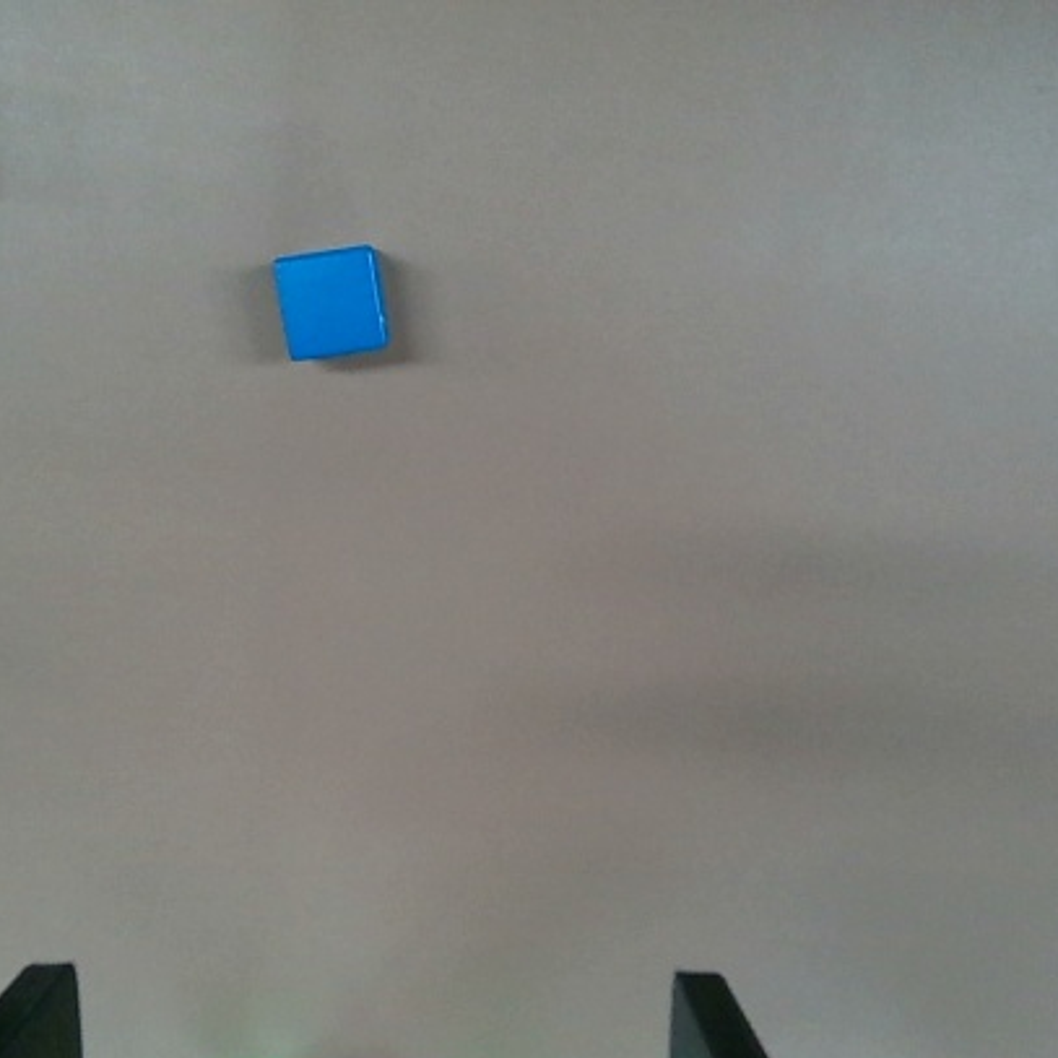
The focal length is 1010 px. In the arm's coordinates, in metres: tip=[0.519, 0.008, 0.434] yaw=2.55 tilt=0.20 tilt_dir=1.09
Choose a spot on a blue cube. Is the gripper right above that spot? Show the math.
Blue cube: at (331, 305)
Spot straight below the gripper: (409, 497)
Offset right in the picture ≈ -0.037 m
Offset up in the picture ≈ 0.107 m
Picture right, in the arm's axes = (cos(yaw), sin(yaw)) = (cos(2.55), sin(2.55)) = (-0.830, 0.558)
Picture up, in the arm's axes = (-sin(yaw), cos(yaw)) = (-0.558, -0.830)
Move = offset right × picture right + offset up × picture up = -0.037 × (-0.830, 0.558) + 0.107 × (-0.558, -0.830) = (-0.029, -0.109) m
New position = tip + move = (0.519, 0.008) + (-0.029, -0.109) = (0.490, -0.101) m
Distance to move = √((-0.029)² + (-0.109)²) = 0.113 m
Lined up (within 0.02 m)? 0.113 ≥ 0.02, so no
